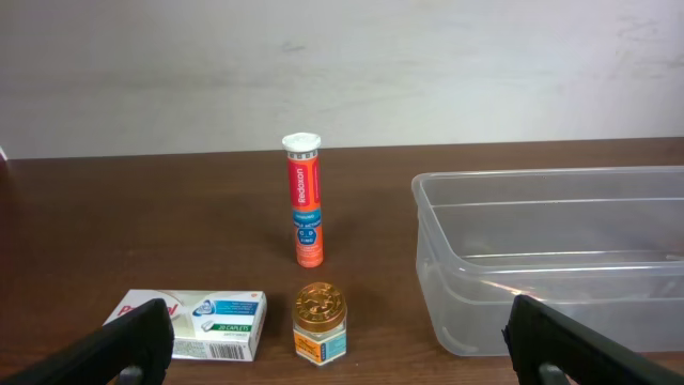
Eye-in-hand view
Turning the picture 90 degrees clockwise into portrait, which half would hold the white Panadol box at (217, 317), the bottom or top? top
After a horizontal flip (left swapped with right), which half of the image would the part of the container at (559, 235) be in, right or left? left
